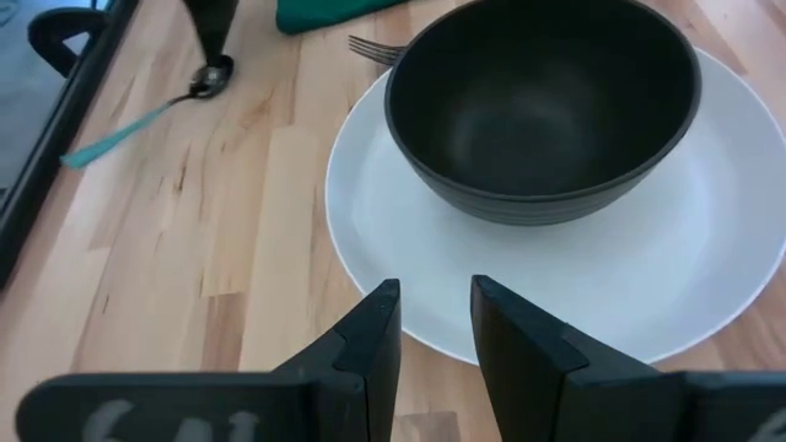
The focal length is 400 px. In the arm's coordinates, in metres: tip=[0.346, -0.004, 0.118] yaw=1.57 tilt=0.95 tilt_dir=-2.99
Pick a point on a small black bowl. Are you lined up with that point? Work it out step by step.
Small black bowl: pixel (544, 91)
Where the gripper would land if lowered vertically: (468, 386)
Gap right in the picture ≈ 0.070 m
Gap up in the picture ≈ 0.170 m
Picture right, in the arm's axes = (cos(yaw), sin(yaw)) = (cos(1.57), sin(1.57)) = (0.001, 1.000)
Picture up, in the arm's axes = (-sin(yaw), cos(yaw)) = (-1.000, 0.001)
Move = gap right × picture right + gap up × picture up = 0.070 × (0.001, 1.000) + 0.170 × (-1.000, 0.001) = (-0.170, 0.070) m
Goal = tip + move = (0.346, -0.004) + (-0.170, 0.070) = (0.176, 0.066) m
Distance to move = √((-0.170)² + 0.070²) = 0.184 m
Lined up (within 0.02 m)? 0.184 ≥ 0.02, so no
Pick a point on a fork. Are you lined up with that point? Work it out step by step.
Fork: pixel (383, 54)
Where the gripper would land if lowered vertically: (468, 386)
Gap right in the picture ≈ -0.046 m
Gap up in the picture ≈ 0.282 m
Picture right, in the arm's axes = (cos(yaw), sin(yaw)) = (cos(1.57), sin(1.57)) = (0.001, 1.000)
Picture up, in the arm's axes = (-sin(yaw), cos(yaw)) = (-1.000, 0.001)
Move = gap right × picture right + gap up × picture up = -0.046 × (0.001, 1.000) + 0.282 × (-1.000, 0.001) = (-0.282, -0.046) m
Goal = tip + move = (0.346, -0.004) + (-0.282, -0.046) = (0.064, -0.050) m
Distance to move = √((-0.282)² + (-0.046)²) = 0.286 m
Lined up (within 0.02 m)? 0.286 ≥ 0.02, so no
